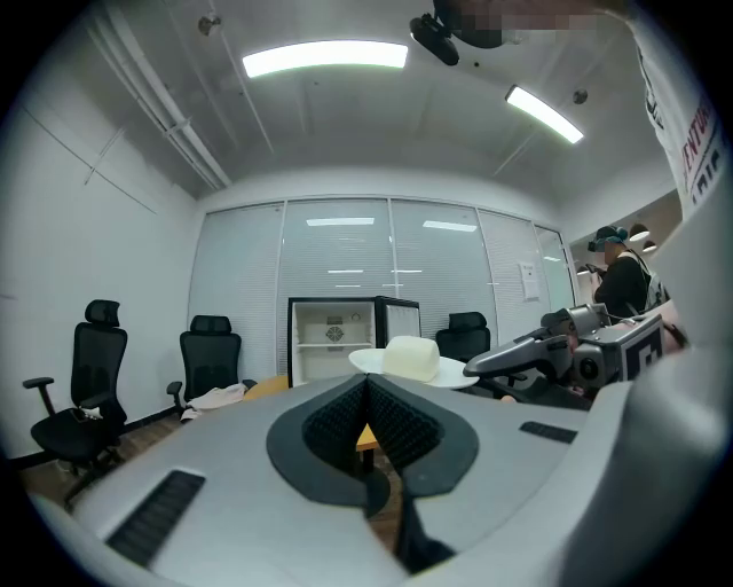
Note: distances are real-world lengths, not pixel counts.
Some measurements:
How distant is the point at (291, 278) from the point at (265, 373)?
About 0.86 metres
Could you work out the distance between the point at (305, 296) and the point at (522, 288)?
About 2.39 metres
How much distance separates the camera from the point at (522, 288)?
About 1.64 metres
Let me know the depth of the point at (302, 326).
About 0.87 metres
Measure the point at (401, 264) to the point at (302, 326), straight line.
About 1.04 metres
